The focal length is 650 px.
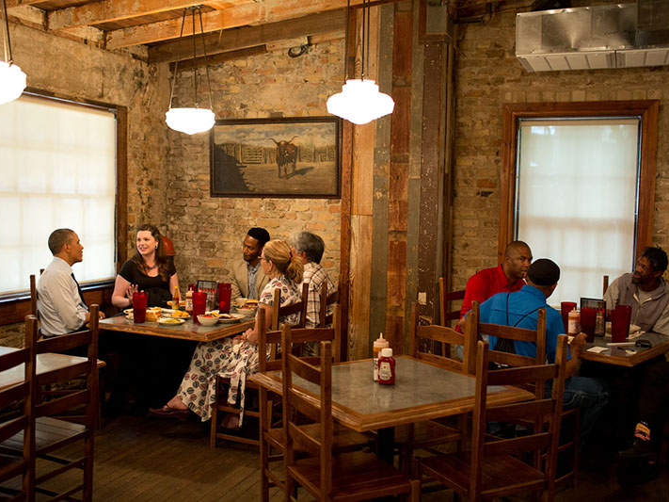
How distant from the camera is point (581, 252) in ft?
18.3

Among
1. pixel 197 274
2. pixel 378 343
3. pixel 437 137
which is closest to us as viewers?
pixel 378 343

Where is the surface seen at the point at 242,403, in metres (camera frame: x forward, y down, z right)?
(4.23, 0.99, -0.60)

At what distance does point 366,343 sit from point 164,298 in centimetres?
172

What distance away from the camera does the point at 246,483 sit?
12.1ft

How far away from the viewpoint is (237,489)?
3611 millimetres

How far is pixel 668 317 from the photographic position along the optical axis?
453 cm

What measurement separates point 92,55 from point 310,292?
116 inches

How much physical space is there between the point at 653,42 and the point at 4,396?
4.36m

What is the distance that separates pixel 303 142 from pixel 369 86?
231 centimetres

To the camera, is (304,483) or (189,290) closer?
(304,483)

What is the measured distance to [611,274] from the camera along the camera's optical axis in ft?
18.0

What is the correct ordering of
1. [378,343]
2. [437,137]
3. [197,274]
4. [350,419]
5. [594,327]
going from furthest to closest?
1. [197,274]
2. [437,137]
3. [594,327]
4. [378,343]
5. [350,419]

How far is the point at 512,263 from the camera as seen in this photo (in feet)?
14.7

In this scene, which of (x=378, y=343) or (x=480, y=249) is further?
(x=480, y=249)

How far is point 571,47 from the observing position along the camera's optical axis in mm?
4663

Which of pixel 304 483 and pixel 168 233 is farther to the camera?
pixel 168 233

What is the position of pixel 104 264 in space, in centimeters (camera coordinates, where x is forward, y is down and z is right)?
(593, 12, -209)

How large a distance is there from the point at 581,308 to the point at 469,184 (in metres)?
1.78

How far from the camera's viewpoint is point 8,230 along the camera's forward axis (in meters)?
4.92

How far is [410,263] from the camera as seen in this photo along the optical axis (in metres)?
5.30

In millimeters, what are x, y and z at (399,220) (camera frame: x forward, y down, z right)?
(5302, -243, 524)

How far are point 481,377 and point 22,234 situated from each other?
3957 millimetres
